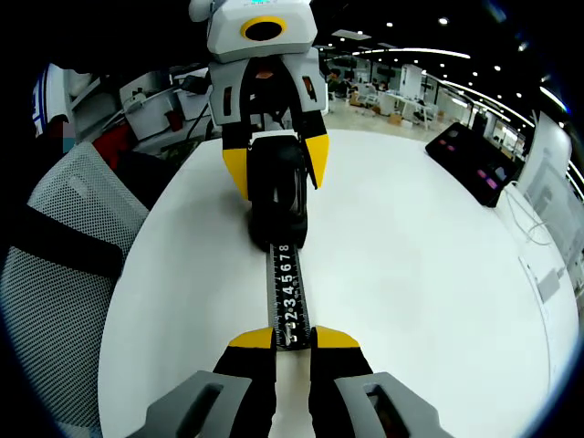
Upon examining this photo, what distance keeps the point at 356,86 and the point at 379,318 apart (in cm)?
514.4

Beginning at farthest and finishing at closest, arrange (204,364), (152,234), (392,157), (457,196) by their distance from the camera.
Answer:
(392,157), (457,196), (152,234), (204,364)

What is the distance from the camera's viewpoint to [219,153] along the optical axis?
361 mm

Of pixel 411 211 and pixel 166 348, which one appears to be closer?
pixel 166 348

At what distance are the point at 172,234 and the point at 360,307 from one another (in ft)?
0.712

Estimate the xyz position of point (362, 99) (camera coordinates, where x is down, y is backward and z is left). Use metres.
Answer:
(-3.089, -3.502, -1.603)

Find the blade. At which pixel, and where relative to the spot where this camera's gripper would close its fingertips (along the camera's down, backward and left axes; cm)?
(285, 287), offset (-2.1, -1.3, 1.0)

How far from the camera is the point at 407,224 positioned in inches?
7.88

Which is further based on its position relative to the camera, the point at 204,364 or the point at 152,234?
the point at 152,234

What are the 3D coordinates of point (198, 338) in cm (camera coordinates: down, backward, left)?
(8.2, -12.1, 7.4)

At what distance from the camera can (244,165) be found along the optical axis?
14.8 cm

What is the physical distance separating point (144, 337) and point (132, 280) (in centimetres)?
7.2

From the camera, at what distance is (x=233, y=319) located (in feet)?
0.440

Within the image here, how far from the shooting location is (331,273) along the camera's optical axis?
0.529 ft

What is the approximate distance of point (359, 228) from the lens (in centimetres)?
19.7

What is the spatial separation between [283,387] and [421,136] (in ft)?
12.079

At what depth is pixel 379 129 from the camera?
2.462 metres

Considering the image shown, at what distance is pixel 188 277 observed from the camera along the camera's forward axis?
16.0 cm
